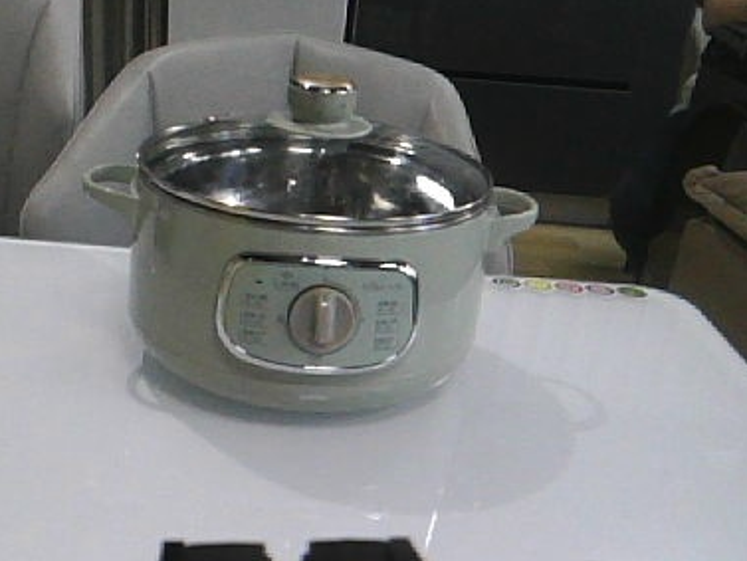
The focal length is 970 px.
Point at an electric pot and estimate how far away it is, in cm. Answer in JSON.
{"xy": [312, 242], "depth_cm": 56.1}
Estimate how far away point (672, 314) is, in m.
0.851
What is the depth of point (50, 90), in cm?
139.2
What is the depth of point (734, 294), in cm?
152.6
